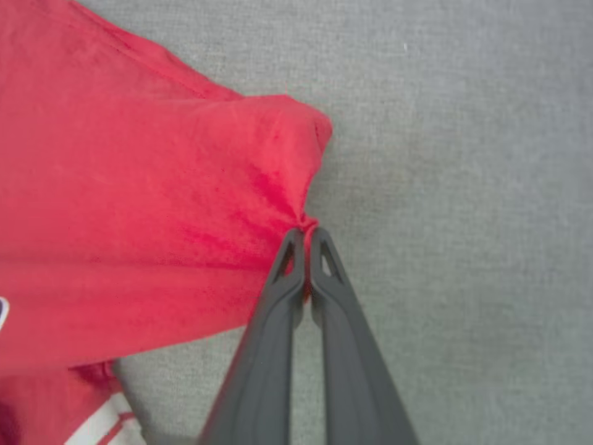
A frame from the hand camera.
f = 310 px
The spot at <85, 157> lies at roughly 0.159 m from the camera.
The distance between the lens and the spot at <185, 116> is 0.153 m.
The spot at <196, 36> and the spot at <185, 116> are 0.052 m apart.
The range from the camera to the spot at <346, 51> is 0.163 m.
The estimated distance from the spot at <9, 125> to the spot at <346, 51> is 0.189 m.
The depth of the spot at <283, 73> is 0.162 m.
